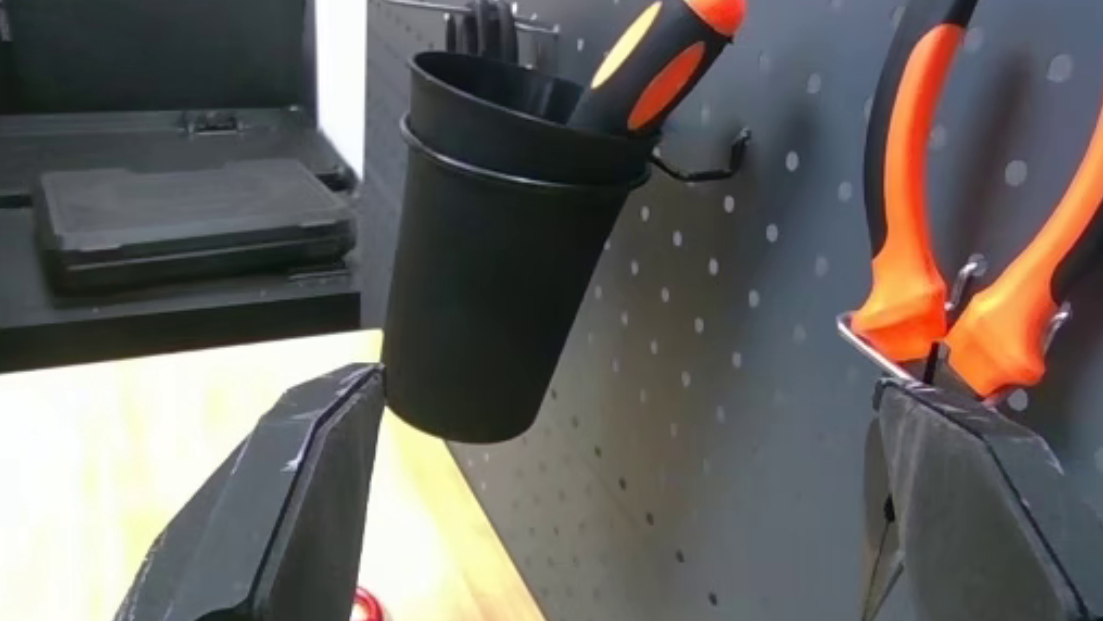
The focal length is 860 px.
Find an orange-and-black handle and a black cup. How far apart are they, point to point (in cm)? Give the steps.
Orange-and-black handle: at (663, 40), depth ≈ 23.1 cm
Black cup: at (491, 244), depth ≈ 26.2 cm
Gap in the image plane ≈ 7.1 cm
Depth gap = 26.2 - 23.1 = 3.1 cm
Straight-line distance = √(gap in the image plane² + depth gap²) = √(7.1² + 3.1²) = 7.7 cm
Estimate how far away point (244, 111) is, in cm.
151.6
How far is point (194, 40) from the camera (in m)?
1.44
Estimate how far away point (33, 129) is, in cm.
133.5
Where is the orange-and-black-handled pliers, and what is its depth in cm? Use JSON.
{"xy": [1080, 220], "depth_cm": 17.5}
